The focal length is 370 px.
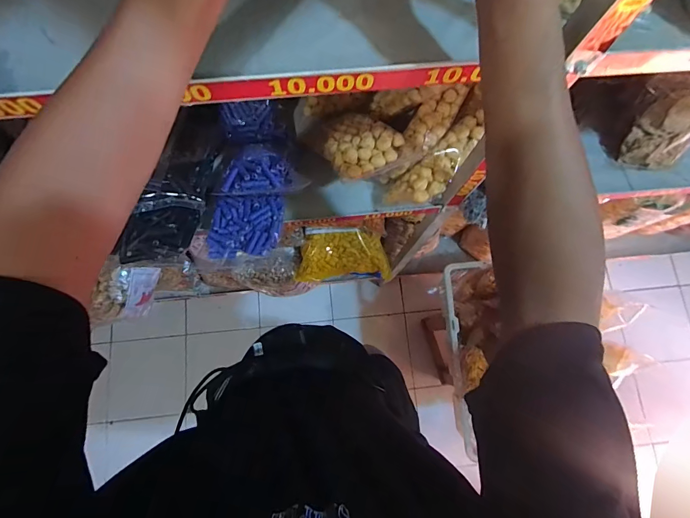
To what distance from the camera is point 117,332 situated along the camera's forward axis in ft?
4.57

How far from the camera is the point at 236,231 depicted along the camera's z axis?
1.924ft

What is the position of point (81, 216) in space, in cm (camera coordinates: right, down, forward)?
(-17.6, -2.8, 24.5)

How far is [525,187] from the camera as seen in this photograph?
0.27 metres

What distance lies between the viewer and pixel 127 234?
22.97 inches

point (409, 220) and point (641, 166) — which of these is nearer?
point (641, 166)

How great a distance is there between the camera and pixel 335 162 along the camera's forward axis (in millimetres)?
552

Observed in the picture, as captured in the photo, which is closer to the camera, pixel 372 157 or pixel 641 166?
pixel 372 157

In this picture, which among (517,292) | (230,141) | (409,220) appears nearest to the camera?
(517,292)

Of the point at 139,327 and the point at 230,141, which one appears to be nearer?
the point at 230,141

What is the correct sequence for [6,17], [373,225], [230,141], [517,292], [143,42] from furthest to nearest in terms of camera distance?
[373,225], [230,141], [6,17], [517,292], [143,42]

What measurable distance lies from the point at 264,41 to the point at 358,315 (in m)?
1.25

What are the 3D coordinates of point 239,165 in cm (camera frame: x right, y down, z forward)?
(-16.6, -14.8, 58.0)

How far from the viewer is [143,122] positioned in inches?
9.82

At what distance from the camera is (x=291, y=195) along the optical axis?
691mm

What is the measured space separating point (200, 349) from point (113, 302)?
0.60 metres

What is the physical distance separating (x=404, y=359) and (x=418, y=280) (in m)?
0.33

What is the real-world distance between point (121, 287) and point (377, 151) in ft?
2.46

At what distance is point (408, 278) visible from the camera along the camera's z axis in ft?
4.83

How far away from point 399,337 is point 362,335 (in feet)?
0.50

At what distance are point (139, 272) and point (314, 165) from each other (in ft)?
1.89

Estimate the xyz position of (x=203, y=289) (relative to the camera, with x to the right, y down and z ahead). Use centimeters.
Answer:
(-50.5, 10.9, 130.9)

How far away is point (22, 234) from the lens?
0.744 ft
